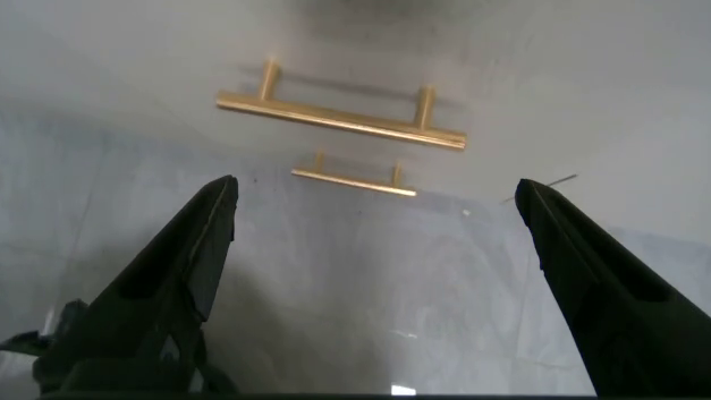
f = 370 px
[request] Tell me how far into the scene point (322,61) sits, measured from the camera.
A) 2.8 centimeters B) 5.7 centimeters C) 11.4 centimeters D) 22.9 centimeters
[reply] D
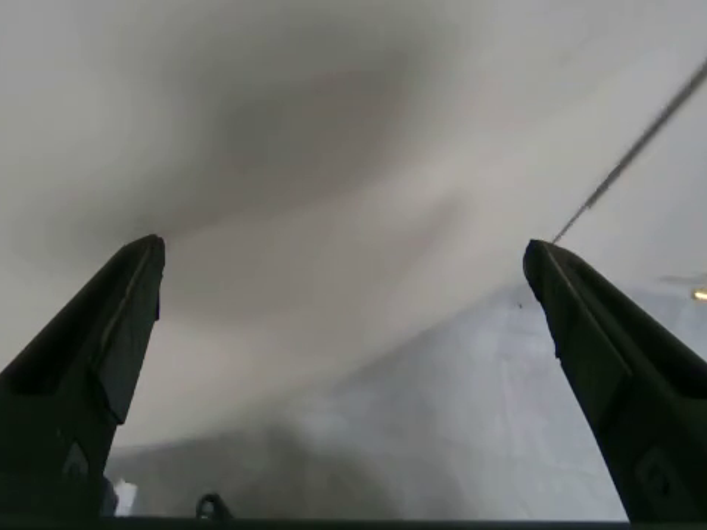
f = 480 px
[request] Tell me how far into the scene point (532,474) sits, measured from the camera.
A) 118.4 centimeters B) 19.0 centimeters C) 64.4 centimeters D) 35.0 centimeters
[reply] C
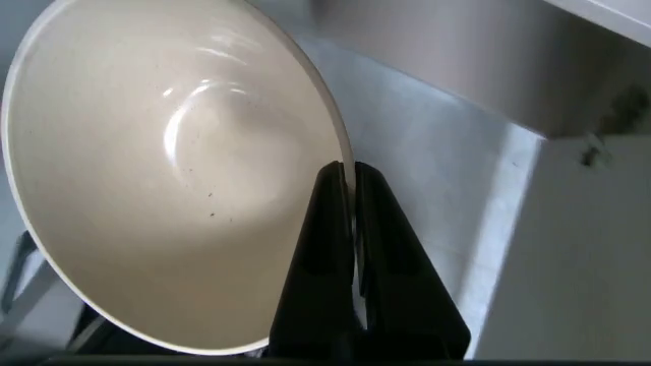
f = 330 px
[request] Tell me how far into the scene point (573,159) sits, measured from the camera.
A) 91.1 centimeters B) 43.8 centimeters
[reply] B
